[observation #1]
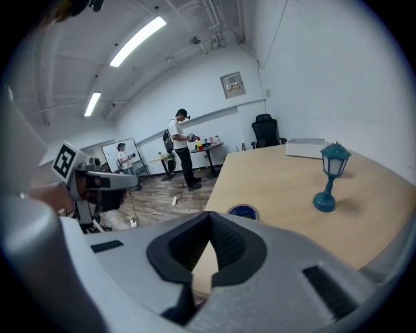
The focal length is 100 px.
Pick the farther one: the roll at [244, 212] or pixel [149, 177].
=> Pixel [149, 177]
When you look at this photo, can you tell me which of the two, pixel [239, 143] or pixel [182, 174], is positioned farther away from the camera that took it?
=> Pixel [182, 174]
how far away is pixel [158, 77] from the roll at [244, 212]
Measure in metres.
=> Roughly 3.73 meters
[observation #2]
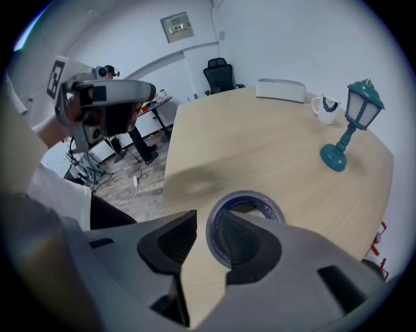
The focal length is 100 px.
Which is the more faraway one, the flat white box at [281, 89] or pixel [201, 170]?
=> The flat white box at [281, 89]
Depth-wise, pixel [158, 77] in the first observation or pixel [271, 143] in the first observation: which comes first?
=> Pixel [271, 143] in the first observation
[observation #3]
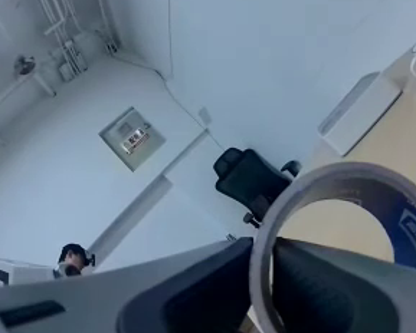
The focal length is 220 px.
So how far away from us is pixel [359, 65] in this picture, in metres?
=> Roughly 0.74 meters
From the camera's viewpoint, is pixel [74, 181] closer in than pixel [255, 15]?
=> No
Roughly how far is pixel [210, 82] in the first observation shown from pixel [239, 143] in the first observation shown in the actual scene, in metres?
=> Roughly 1.65 meters
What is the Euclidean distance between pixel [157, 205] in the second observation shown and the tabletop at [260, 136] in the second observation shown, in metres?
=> Roughly 1.22 meters
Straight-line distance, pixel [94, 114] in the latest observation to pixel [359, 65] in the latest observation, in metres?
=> Roughly 2.52 meters
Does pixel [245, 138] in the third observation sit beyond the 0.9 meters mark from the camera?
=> Yes
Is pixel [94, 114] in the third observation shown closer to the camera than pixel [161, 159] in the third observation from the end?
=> Yes
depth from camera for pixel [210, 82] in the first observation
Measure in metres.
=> Roughly 1.97 meters
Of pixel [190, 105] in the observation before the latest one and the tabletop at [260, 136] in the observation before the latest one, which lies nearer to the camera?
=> The tabletop at [260, 136] in the observation before the latest one
